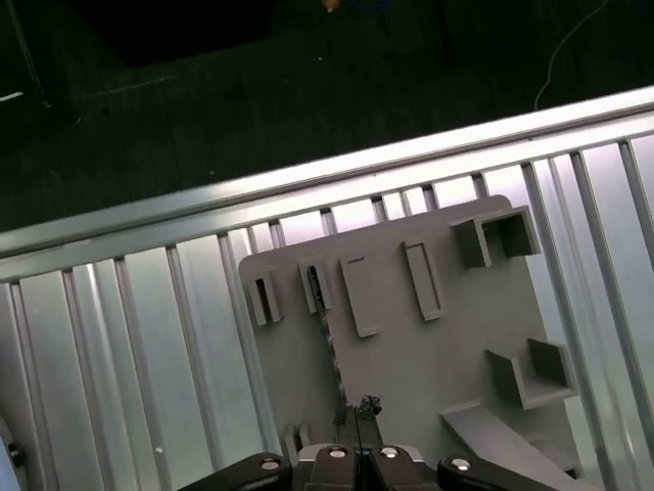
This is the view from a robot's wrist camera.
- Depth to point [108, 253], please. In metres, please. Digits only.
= 0.301
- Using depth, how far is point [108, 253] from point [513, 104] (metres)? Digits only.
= 1.177
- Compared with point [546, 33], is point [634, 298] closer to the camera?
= yes
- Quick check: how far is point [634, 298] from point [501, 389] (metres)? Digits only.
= 0.130
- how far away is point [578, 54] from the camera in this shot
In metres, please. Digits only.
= 1.159
